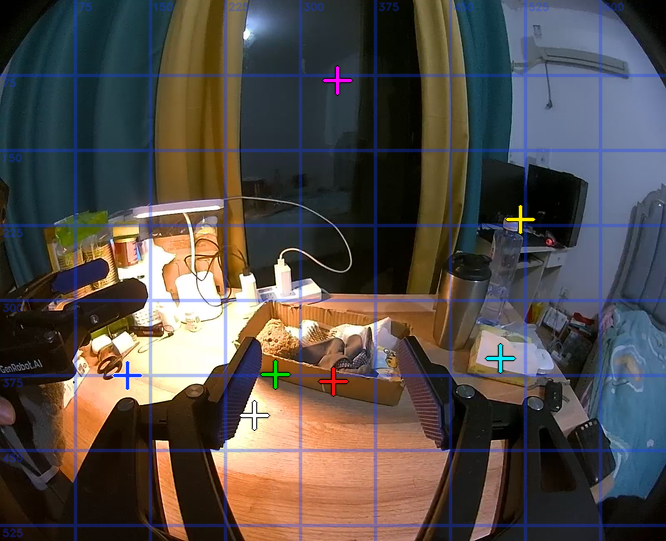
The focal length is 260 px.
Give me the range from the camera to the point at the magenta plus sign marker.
804 millimetres from the camera.
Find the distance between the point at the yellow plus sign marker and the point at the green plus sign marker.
Around 1708 millimetres.
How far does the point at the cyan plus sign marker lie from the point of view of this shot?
About 324 millimetres from the camera.
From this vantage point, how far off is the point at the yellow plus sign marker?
Approximately 1306 millimetres.
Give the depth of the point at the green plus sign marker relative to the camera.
It's about 370 millimetres away.
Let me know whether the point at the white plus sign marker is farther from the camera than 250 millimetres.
Yes.
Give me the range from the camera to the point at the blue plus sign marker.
I'd say 330 millimetres.
